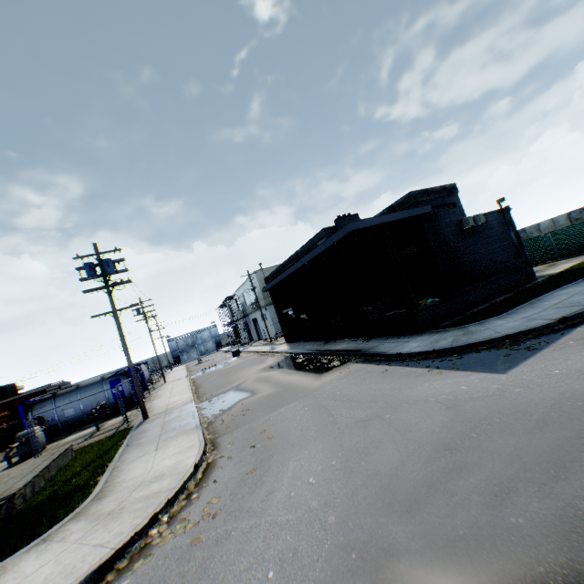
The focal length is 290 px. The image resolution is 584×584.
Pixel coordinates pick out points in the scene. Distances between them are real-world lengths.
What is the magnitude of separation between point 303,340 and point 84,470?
18347 millimetres

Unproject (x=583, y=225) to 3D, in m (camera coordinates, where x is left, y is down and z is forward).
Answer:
(-21.12, -4.79, 21.16)

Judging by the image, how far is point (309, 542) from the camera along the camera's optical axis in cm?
402

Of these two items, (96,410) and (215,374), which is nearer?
(96,410)

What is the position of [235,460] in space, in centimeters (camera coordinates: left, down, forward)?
(141, 424, 735)

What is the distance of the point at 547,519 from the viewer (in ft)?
10.6

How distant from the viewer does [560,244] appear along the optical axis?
22.6 m

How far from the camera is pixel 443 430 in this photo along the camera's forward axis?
560cm

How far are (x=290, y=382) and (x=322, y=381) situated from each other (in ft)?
7.23

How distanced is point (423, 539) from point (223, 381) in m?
18.5

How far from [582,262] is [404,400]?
19.1 m

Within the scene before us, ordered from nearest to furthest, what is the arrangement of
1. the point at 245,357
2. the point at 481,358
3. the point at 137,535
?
the point at 137,535, the point at 481,358, the point at 245,357

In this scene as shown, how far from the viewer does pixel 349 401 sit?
8734 mm

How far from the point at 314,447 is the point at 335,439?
1.68ft

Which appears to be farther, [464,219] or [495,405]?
[464,219]

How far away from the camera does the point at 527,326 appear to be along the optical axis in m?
9.40

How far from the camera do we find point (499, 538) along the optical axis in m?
3.19

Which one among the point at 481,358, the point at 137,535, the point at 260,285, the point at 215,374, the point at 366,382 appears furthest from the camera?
the point at 260,285

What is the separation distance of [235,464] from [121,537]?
250 centimetres

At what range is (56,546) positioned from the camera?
577 centimetres

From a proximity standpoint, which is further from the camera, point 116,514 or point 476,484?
point 116,514

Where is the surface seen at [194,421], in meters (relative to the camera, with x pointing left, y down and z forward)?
(3.89, 5.17, 11.70)

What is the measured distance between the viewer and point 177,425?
39.1ft
